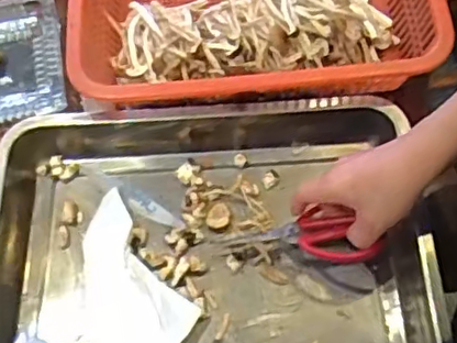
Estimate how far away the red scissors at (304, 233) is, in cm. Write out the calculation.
Edges: (215, 241), (375, 256)
Actual size across the line of sight ≈ 14.6 cm
Apparent size = √((375 - 215)² + (256 - 241)²) = 161 px
Focal length ≈ 670 px
Distance from the camera = focal length · actual size / apparent size = 670 · 14.6 / 161 = 60.8 cm
